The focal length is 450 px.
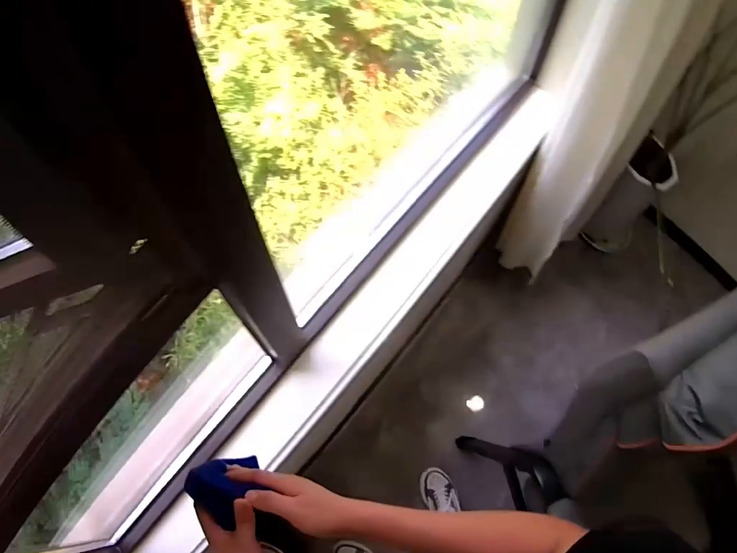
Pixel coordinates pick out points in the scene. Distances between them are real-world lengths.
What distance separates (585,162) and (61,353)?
1.139m

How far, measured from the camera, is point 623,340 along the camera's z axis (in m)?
1.482

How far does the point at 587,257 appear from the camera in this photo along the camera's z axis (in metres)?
1.677

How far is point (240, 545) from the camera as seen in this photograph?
0.410 metres

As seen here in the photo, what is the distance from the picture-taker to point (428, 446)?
4.644 ft

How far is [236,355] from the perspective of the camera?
0.909 meters

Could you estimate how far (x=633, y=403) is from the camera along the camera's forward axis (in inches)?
22.32

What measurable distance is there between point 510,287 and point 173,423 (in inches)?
51.11

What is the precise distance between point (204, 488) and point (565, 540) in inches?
15.76

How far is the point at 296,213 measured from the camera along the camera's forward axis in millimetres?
5770

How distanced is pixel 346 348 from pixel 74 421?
609 mm

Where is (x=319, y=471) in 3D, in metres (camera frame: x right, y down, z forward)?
(-0.160, 0.637, 1.360)

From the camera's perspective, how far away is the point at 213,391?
0.872 metres

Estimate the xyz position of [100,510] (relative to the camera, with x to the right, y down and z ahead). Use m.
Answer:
(-0.579, 0.500, 0.738)

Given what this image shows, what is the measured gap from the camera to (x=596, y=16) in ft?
2.719

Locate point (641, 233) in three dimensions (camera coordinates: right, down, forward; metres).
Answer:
(1.152, -0.192, 1.630)

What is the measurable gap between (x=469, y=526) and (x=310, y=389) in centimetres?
52.1

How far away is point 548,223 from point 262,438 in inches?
40.85
